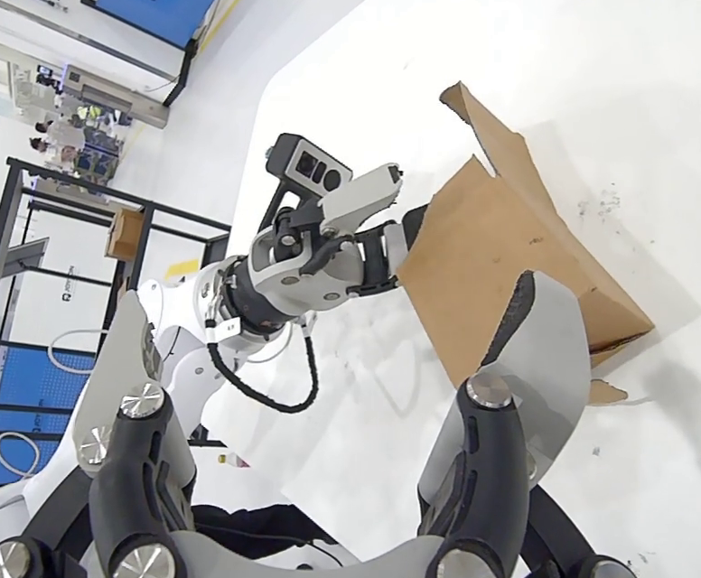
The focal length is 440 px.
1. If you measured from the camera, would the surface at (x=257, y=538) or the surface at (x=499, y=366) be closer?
The surface at (x=499, y=366) is closest.
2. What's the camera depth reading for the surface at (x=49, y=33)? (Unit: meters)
Estimated at 3.026m.
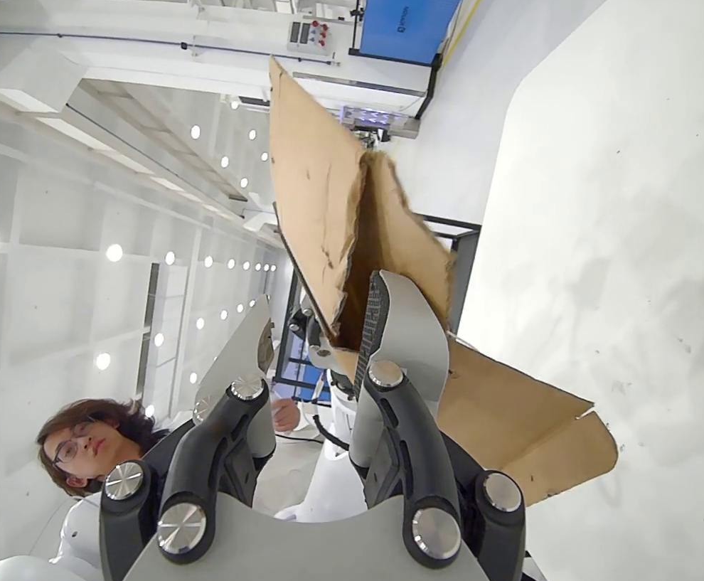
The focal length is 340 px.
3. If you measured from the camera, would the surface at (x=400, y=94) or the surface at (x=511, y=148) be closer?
The surface at (x=511, y=148) is closest.
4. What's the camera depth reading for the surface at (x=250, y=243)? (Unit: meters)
Estimated at 6.112m.
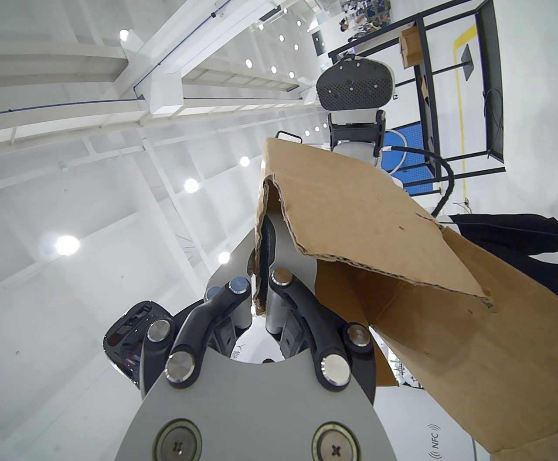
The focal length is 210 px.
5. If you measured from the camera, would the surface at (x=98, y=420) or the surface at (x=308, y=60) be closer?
The surface at (x=98, y=420) is closest.
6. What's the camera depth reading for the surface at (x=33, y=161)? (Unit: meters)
Estimated at 2.201m.
